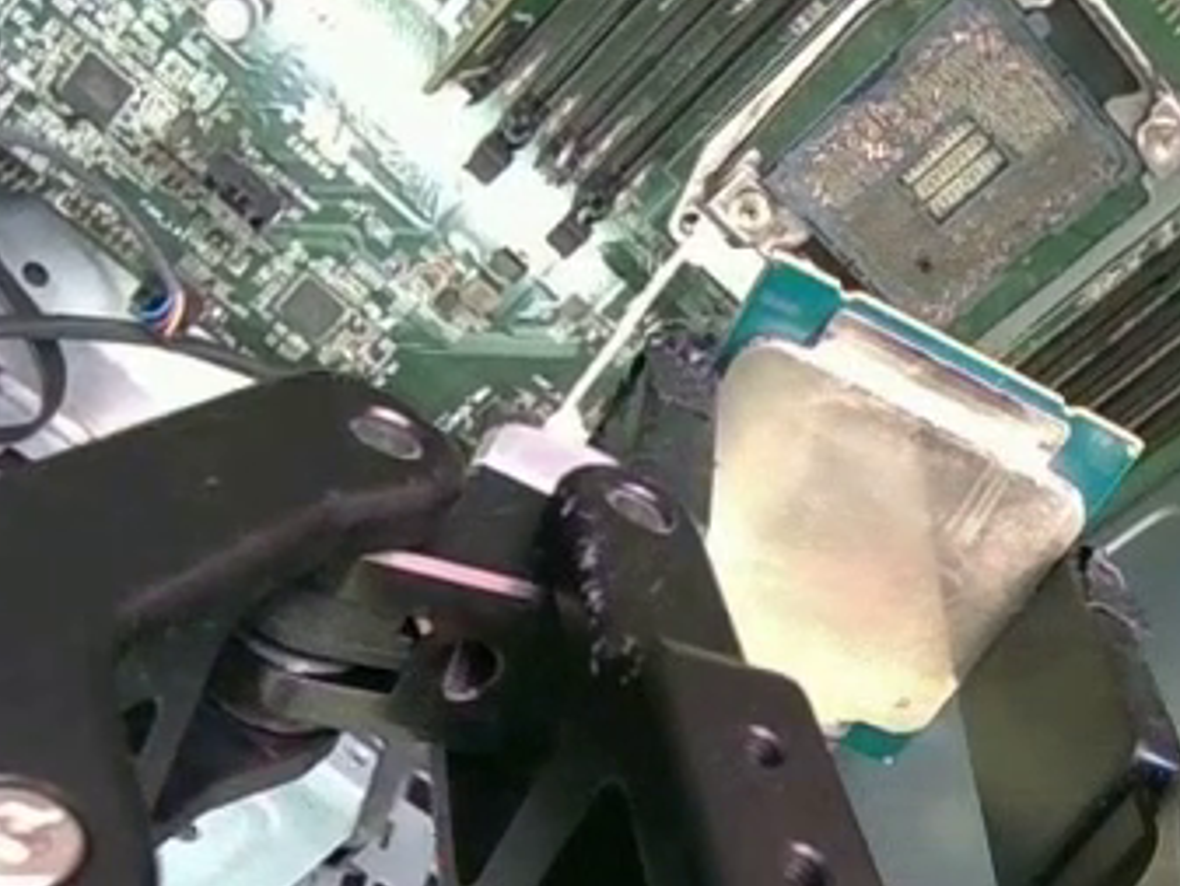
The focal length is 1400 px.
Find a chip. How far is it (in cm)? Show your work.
Location: (975, 148)
Edge pixels: (873, 77), (1027, 249)
Size in the image = sqrt((1027 - 873)^2 + (249 - 77)^2) = 231 px
Physical size ≈ 4.7 cm
Depth = focal length * physical size / size in the image = 1400 * 4.7 / 231 = 28.5 cm
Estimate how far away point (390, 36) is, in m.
0.270
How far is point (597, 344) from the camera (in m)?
0.307
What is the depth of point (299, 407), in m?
0.102
